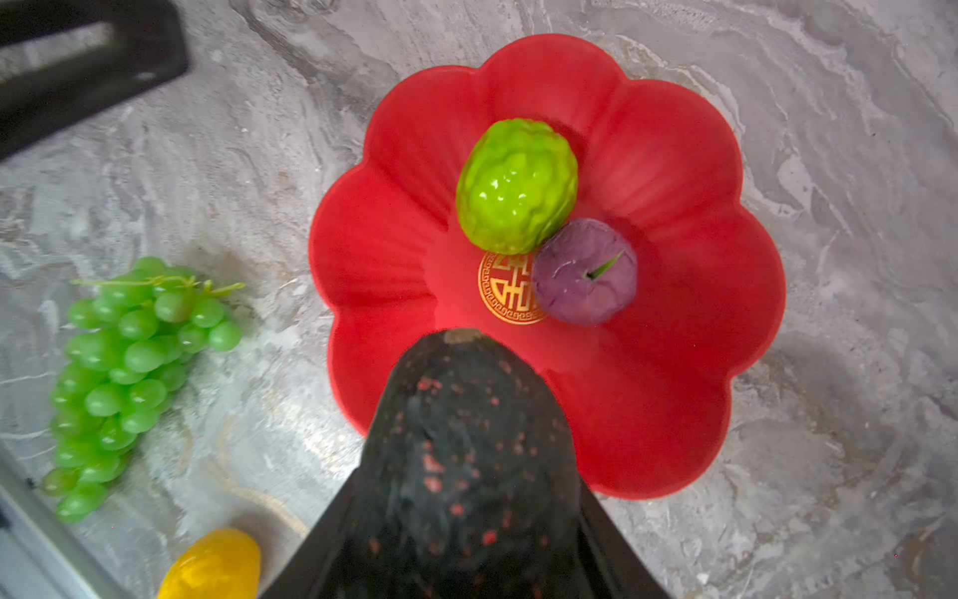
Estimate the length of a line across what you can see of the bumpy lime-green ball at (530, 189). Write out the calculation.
Actual size ≈ 6.4 cm
Edge pixels: (460, 175), (575, 199)
Size in the image = √((575 − 460)² + (199 − 175)²) = 117 px
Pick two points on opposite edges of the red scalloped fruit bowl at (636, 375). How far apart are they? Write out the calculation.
Actual size ≈ 25.4 cm
Edge pixels: (323, 199), (782, 313)
Size in the image = √((782 − 323)² + (313 − 199)²) = 473 px
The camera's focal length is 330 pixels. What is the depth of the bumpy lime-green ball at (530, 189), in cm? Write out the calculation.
Depth = focal length × actual size / size in the image = 330 × 6.4 / 117 = 18.1 cm
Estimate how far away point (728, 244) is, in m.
0.184
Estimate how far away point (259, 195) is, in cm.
26.0
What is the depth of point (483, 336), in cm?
7.5
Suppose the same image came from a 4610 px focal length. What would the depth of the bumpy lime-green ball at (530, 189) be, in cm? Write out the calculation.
Depth = focal length × actual size / size in the image = 4610 × 6.4 / 117 = 252.2 cm
